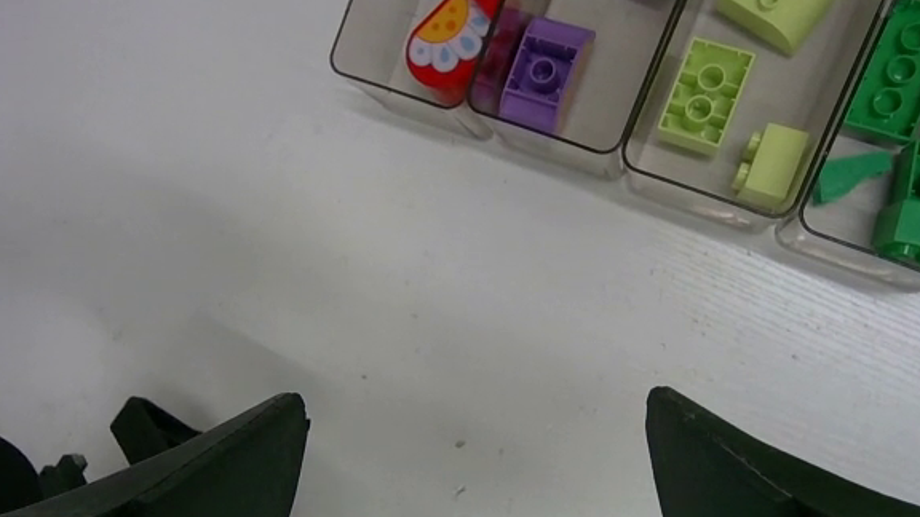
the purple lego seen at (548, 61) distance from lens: 0.324 meters
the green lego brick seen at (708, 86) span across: 0.033 meters
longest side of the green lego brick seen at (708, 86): 0.050 meters
